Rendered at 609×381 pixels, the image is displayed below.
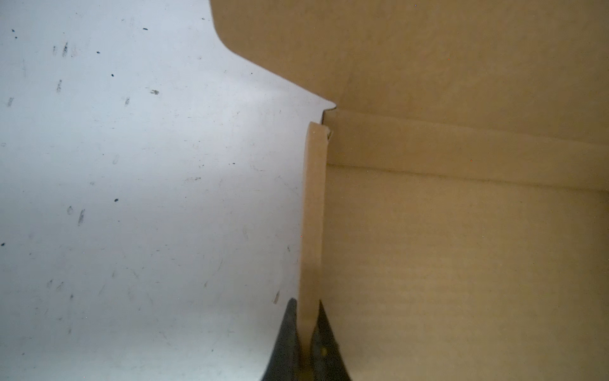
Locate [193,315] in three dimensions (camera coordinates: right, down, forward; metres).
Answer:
(-0.076, 0.084, 0.148)

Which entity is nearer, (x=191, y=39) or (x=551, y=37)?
(x=551, y=37)

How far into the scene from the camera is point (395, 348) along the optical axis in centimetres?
11.8

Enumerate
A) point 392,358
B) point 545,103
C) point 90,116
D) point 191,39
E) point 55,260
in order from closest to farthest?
point 545,103 → point 392,358 → point 55,260 → point 90,116 → point 191,39

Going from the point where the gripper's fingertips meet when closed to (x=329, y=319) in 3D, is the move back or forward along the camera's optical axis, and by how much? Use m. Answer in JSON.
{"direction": "forward", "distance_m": 0.025}

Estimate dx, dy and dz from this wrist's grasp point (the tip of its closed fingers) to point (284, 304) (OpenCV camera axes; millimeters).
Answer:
(-13, 27, 57)

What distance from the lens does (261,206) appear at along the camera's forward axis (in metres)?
0.167

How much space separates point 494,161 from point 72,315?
0.966ft

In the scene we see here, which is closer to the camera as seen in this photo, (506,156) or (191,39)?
(506,156)

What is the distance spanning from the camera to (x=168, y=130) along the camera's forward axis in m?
0.181

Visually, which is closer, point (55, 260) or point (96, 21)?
point (55, 260)

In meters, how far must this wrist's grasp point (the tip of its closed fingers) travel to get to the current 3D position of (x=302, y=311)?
0.021

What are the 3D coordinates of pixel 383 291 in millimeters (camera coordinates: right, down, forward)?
(47, 58, 125)

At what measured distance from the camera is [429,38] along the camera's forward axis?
6.6 centimetres

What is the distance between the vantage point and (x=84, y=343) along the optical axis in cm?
14.2

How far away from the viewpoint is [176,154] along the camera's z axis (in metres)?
0.176

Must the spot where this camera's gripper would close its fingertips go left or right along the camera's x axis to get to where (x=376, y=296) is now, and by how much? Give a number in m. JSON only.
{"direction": "right", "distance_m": 0.043}

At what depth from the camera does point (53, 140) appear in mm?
177

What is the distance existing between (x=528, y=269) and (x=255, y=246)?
7.16 inches

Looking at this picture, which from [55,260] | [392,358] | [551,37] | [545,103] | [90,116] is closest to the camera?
[551,37]

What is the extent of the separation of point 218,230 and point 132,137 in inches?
4.16

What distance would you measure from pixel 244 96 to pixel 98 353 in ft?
0.662

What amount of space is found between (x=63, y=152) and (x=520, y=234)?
0.346 meters

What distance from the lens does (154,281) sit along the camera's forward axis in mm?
152

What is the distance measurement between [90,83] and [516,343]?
365 mm

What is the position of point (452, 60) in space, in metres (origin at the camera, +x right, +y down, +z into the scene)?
(0.050, -0.039, 0.072)

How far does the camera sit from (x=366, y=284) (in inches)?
4.90
